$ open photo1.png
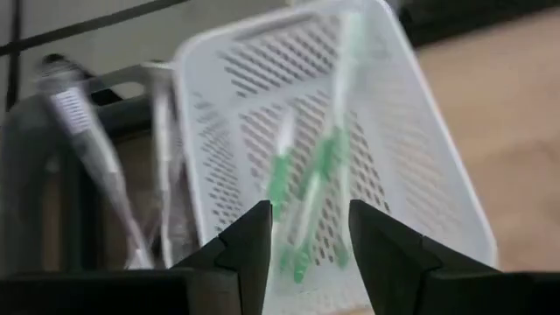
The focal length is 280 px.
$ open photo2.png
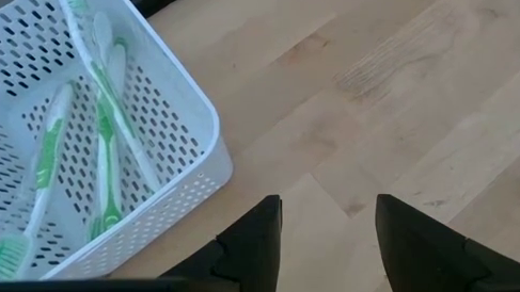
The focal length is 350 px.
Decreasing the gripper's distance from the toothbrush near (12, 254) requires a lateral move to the left.
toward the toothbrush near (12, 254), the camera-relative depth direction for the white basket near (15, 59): closer
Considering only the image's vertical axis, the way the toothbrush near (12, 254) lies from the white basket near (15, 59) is down.
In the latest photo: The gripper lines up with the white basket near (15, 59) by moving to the left.
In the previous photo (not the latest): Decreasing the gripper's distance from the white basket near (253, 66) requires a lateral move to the left.
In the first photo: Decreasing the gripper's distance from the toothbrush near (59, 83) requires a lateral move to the left.
